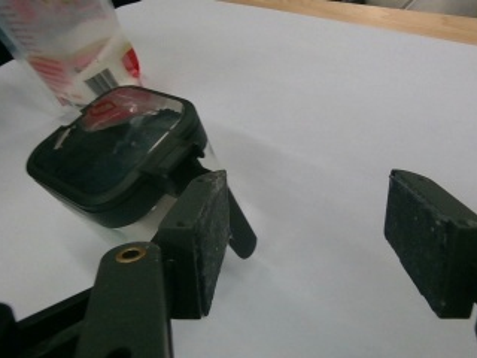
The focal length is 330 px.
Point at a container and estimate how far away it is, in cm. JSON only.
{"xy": [112, 160], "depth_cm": 15.3}
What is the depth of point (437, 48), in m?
0.314
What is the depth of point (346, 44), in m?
0.348
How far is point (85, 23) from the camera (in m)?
0.268
